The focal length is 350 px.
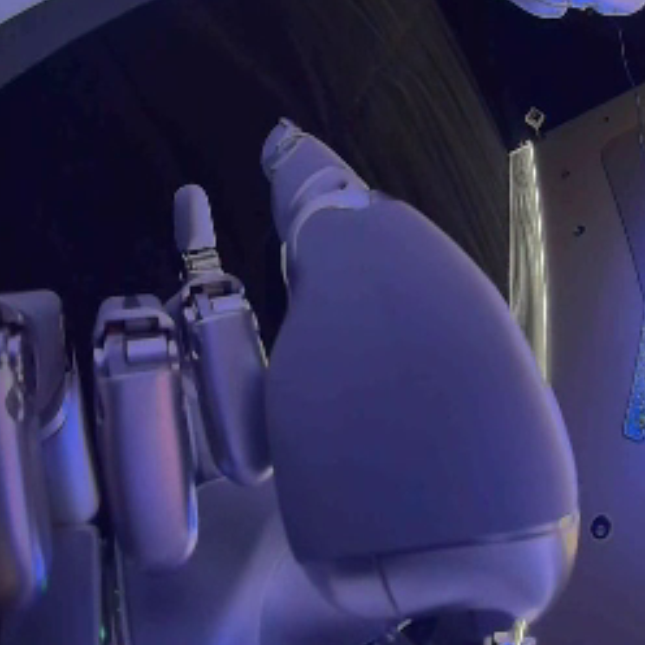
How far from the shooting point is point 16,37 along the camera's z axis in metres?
0.151

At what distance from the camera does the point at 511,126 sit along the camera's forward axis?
2688 millimetres

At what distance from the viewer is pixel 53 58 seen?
0.204 m

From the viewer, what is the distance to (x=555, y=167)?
233.4 centimetres

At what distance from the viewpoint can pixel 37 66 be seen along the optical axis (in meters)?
0.193

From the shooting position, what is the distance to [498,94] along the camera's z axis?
8.364ft

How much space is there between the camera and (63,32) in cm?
19.4

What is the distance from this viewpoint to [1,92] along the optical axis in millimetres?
173
